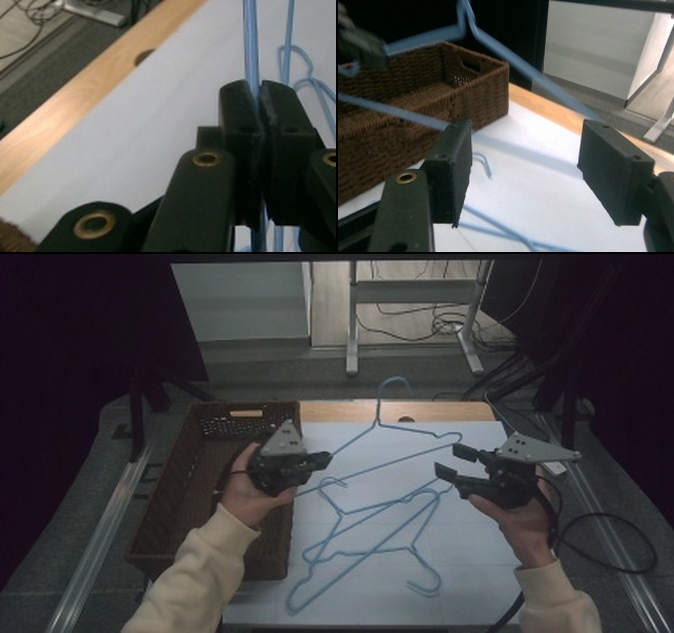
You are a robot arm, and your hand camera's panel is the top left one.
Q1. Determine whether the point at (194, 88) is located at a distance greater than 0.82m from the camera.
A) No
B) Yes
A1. A) No

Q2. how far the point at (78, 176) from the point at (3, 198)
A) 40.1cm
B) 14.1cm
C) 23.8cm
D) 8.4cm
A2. D) 8.4cm

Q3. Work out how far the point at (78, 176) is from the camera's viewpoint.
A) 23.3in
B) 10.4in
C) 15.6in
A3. C) 15.6in

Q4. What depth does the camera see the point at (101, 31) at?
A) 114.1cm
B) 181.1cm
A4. B) 181.1cm

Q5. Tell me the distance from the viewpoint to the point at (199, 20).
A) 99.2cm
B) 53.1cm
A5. B) 53.1cm

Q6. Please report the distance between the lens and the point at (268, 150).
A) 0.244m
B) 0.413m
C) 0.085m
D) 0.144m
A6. C) 0.085m

